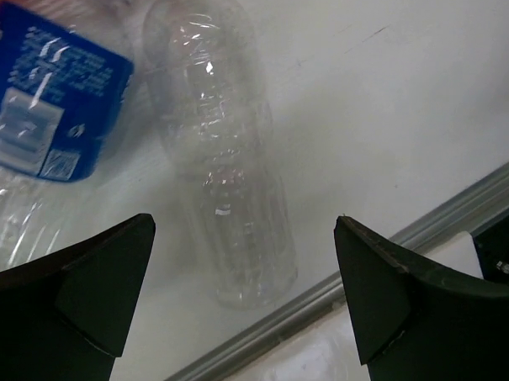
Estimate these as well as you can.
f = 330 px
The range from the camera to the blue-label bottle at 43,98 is 14.4 centimeters.
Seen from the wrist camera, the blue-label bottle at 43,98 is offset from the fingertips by 8.8 centimeters left.
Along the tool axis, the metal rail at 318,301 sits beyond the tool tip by 2.2 centimeters.
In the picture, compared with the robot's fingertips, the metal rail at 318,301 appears lower.
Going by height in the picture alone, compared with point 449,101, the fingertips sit lower.
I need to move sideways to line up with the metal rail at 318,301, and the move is 6.1 centimeters right.
